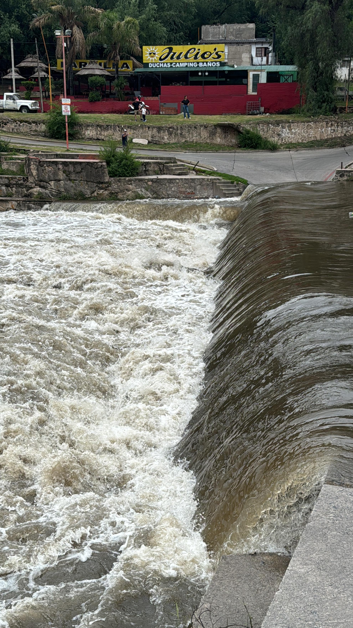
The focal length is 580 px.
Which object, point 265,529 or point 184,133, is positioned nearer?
point 265,529

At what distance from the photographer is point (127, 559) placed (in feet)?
16.8

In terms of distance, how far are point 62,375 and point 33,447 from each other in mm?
1808

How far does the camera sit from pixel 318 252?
1054cm

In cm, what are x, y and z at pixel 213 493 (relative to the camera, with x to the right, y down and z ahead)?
(37, 176, 567)

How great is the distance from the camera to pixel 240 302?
9.81 m

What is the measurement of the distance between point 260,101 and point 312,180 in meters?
18.5

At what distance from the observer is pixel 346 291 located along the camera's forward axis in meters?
8.38

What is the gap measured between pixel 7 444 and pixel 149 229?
11.5m

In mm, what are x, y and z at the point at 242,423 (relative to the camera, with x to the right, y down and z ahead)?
(724, 1197, 6293)

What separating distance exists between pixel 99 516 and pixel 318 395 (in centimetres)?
253

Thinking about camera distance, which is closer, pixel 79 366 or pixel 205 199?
pixel 79 366

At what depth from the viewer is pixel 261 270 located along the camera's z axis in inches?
404

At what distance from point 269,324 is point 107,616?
4.40 meters

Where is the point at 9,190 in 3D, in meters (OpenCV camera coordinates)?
(-6.37, -4.71, 21.91)

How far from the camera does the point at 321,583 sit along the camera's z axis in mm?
3332

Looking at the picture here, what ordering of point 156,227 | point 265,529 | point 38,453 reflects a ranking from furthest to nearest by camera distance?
point 156,227
point 38,453
point 265,529

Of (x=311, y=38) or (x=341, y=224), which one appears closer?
(x=341, y=224)

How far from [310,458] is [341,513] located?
96 centimetres

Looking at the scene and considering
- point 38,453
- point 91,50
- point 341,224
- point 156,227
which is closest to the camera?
point 38,453

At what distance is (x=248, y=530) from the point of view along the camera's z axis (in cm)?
475

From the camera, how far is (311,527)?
3.79 metres

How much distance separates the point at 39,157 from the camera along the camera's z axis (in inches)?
882
